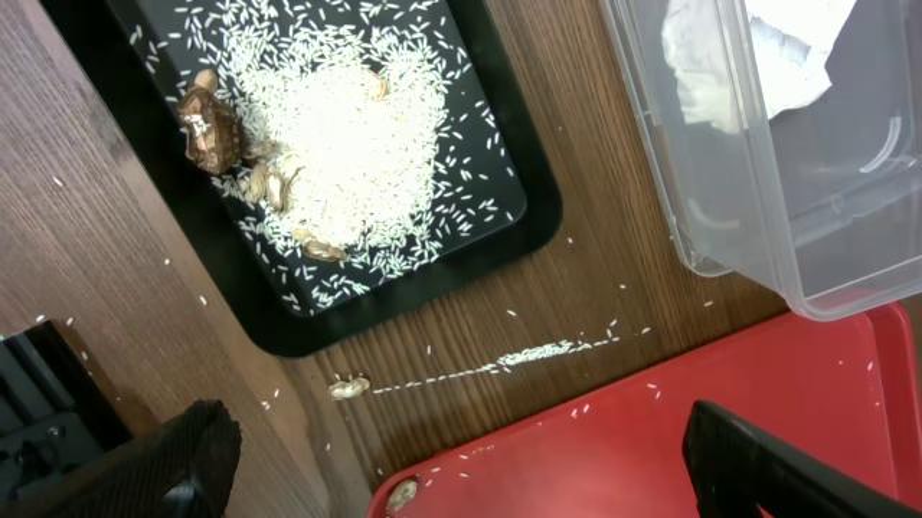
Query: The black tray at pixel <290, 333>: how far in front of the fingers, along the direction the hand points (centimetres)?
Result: For the fingertips to be even with the black tray at pixel <290, 333>, the arm must advance 16.4 cm.
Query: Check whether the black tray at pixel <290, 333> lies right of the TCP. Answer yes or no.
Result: no
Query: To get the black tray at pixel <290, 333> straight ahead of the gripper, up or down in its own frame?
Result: In the gripper's frame, the vertical direction toward the black tray at pixel <290, 333> is down.
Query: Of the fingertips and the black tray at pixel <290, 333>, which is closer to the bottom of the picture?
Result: The fingertips are closer to the bottom edge than the black tray at pixel <290, 333>.
